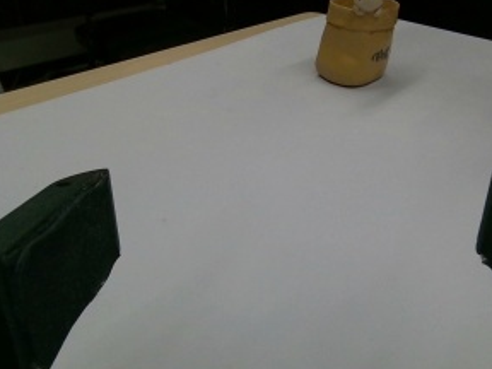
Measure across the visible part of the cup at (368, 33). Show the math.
Real size ~ 7.2 cm
Edge pixels: (325, 24), (392, 39)
Size in the image = sqrt((392 - 325)**2 + (39 - 24)**2) = 69 px
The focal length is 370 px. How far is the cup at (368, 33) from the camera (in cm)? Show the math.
Distance = focal length * real size / size in the image = 370 * 7.2 / 69 = 38.6 cm
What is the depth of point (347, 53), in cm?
38.3
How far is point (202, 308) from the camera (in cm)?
18.9
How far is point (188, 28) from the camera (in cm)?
125.7
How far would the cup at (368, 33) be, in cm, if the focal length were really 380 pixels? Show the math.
Distance = focal length * real size / size in the image = 380 * 7.2 / 69 = 39.7 cm
